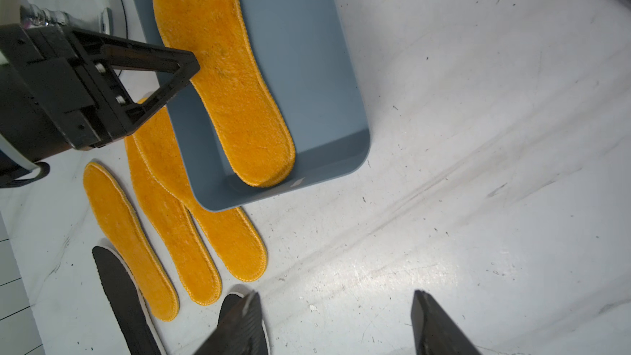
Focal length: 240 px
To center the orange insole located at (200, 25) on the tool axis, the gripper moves 5.0 inches to the left and 3.8 inches up.
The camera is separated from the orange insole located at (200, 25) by 8.8 inches.
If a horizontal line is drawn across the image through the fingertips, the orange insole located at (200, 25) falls above it.
